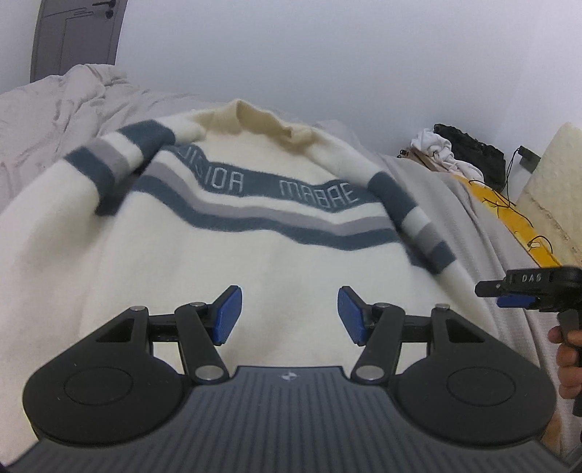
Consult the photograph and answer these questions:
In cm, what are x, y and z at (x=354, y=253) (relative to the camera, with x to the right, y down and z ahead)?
(8.0, 2.5, 34.9)

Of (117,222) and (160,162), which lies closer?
(117,222)

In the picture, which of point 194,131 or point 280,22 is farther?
point 280,22

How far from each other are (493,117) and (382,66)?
2.277ft

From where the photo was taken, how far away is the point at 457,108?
107.1 cm

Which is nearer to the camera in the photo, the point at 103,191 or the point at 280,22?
the point at 103,191

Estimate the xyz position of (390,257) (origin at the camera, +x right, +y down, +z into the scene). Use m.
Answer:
(0.133, 0.032, 0.355)

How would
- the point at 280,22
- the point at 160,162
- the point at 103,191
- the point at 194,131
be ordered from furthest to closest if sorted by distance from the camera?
1. the point at 280,22
2. the point at 194,131
3. the point at 160,162
4. the point at 103,191

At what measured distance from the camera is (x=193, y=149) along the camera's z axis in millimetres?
416

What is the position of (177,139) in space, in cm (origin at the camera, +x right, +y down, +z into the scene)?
(-18.5, -15.0, 38.5)

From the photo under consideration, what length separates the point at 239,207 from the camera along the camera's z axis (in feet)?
1.202

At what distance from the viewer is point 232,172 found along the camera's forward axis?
17.31 inches

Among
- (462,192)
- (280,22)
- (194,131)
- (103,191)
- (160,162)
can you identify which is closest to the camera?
(103,191)

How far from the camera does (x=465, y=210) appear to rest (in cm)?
58.5

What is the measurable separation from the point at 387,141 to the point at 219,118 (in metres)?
0.950

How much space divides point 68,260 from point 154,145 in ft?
0.649

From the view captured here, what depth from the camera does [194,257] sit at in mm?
272

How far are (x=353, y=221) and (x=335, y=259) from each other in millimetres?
97

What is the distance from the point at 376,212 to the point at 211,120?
36.8 centimetres

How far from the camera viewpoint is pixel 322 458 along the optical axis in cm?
3.7

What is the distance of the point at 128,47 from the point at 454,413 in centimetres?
155.4

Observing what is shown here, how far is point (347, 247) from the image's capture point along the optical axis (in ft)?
1.165

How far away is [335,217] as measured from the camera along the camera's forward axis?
40.6 cm
